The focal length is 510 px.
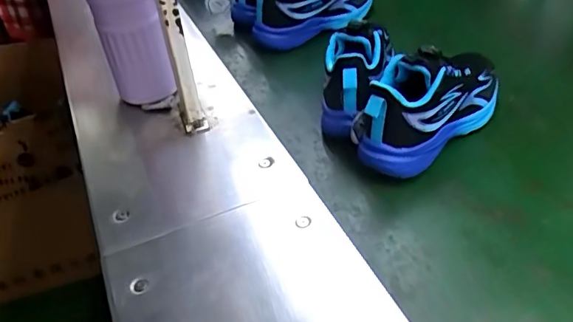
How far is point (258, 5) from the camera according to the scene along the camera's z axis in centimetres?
83.7

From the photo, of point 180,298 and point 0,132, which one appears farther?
point 0,132

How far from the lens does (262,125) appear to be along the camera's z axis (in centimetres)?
66.7

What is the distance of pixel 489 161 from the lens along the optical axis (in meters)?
0.63

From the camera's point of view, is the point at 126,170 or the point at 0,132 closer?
the point at 126,170

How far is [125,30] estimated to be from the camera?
2.153 ft

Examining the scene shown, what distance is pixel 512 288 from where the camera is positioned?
0.49 metres

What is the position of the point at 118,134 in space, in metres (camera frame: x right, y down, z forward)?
(-0.233, -0.036, 0.708)

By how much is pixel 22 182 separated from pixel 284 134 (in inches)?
30.83

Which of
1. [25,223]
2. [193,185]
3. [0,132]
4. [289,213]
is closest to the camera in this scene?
[289,213]

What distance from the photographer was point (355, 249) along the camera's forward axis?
0.54 m

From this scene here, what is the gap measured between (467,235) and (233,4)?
59.5 cm

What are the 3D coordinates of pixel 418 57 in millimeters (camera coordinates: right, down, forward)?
(149, -117, 580)

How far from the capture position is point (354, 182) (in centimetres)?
61.8

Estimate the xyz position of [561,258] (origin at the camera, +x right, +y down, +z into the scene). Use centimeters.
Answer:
(28.0, 10.0, 52.0)

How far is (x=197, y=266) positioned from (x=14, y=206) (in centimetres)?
87.5

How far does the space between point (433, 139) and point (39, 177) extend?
3.077 ft

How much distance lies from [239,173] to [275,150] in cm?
5.5

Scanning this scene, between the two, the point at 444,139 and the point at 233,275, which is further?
the point at 444,139

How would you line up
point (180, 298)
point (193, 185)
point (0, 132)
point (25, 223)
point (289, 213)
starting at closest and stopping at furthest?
point (180, 298)
point (289, 213)
point (193, 185)
point (0, 132)
point (25, 223)

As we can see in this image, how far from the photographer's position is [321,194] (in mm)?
599

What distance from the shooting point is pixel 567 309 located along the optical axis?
0.47 m

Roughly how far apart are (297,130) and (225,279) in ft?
0.91
